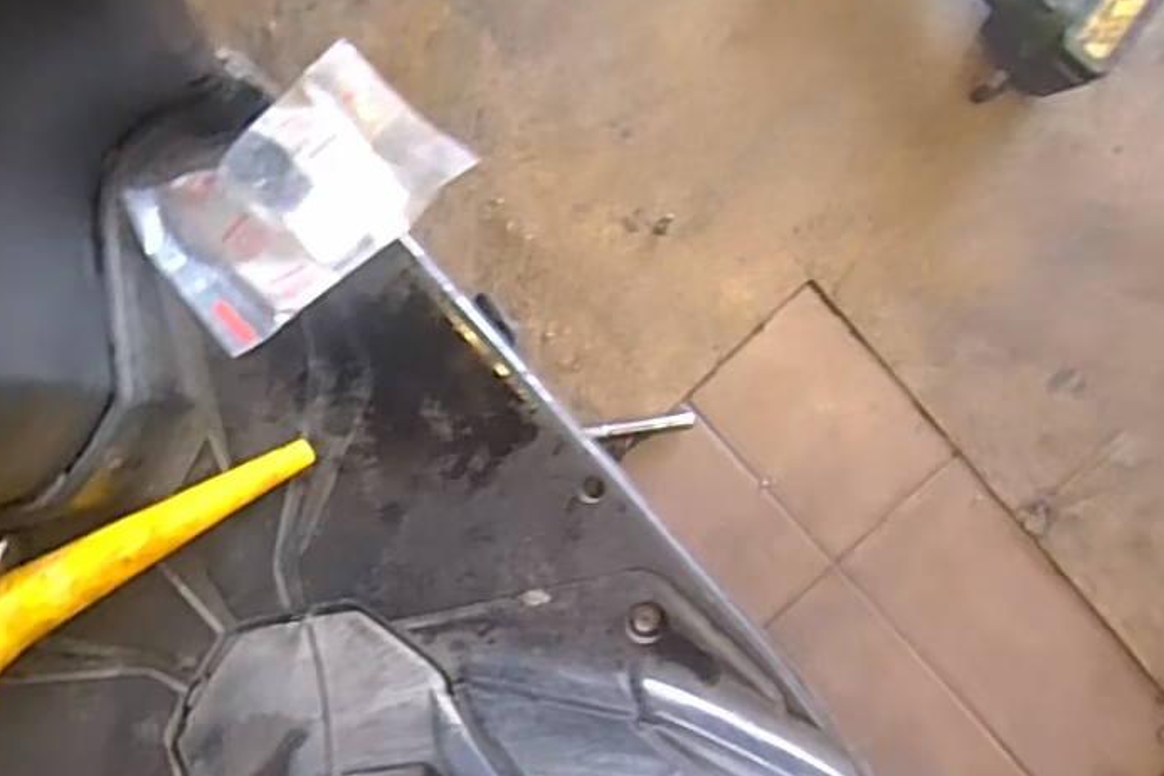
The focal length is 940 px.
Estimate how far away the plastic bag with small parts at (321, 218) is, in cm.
43.5
